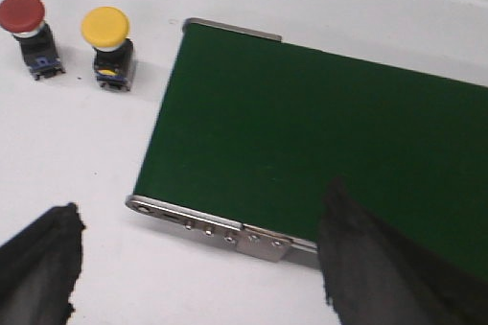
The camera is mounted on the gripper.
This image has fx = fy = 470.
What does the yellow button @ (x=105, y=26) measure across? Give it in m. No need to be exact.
0.04

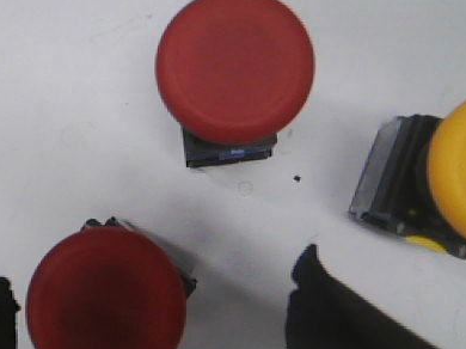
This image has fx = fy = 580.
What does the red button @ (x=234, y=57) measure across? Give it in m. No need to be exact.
0.04

